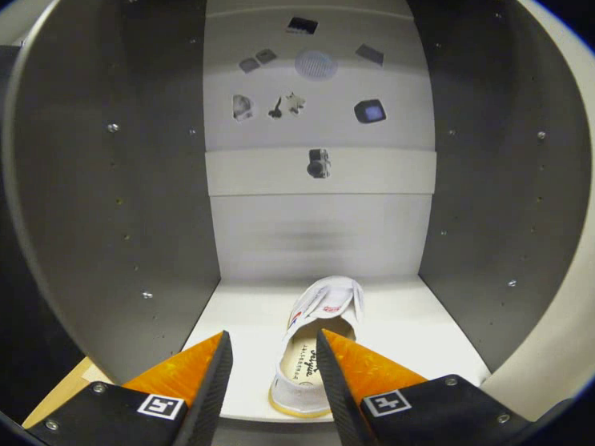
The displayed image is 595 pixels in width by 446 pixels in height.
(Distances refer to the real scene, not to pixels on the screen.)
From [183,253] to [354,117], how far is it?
1.016 feet

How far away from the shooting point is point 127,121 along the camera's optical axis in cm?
16.7

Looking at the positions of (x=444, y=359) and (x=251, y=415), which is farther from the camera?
(x=444, y=359)

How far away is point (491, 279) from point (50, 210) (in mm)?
387

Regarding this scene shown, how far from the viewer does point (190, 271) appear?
29.9 centimetres

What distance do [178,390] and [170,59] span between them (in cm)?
33.9

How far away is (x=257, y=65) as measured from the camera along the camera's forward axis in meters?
0.322

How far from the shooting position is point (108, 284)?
0.482 feet

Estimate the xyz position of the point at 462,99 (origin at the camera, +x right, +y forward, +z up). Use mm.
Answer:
(218, 254, 182)

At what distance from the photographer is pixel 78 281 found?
116 mm

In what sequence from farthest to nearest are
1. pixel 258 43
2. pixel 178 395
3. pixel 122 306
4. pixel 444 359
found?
pixel 258 43, pixel 444 359, pixel 122 306, pixel 178 395

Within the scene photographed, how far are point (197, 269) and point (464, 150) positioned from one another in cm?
39.2

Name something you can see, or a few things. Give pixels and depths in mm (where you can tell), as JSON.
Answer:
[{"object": "back panel", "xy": [316, 88], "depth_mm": 333}, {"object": "shoe cabinet", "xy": [115, 193], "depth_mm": 162}, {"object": "white slip-on shoe", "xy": [316, 328]}]

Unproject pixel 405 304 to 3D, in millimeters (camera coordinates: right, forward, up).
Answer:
(158, 340, -133)

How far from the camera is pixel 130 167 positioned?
0.179 metres

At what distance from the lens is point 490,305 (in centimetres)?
22.2

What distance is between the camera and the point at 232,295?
0.375m

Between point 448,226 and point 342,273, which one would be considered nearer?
point 448,226
